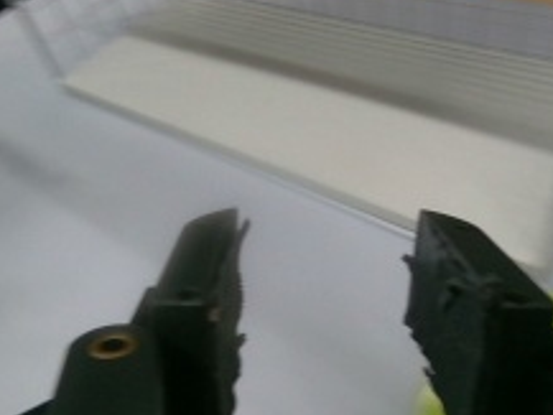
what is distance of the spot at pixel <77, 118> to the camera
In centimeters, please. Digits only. 43.9
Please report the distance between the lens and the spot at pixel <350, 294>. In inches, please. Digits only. 10.8
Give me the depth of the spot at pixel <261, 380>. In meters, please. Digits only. 0.251
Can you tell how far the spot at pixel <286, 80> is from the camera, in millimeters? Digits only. 391
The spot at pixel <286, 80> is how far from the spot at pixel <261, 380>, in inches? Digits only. 8.6
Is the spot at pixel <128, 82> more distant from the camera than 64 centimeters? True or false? False.
